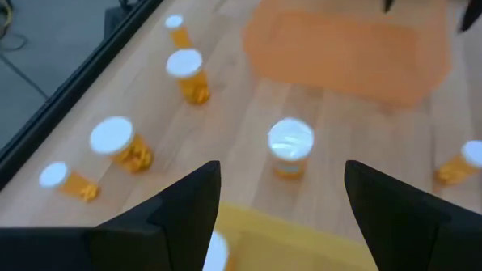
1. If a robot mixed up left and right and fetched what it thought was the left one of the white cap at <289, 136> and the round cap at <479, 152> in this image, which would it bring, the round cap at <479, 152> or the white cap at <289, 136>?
the round cap
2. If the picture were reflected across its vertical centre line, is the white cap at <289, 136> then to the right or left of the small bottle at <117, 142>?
left
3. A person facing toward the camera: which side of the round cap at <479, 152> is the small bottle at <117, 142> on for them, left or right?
right
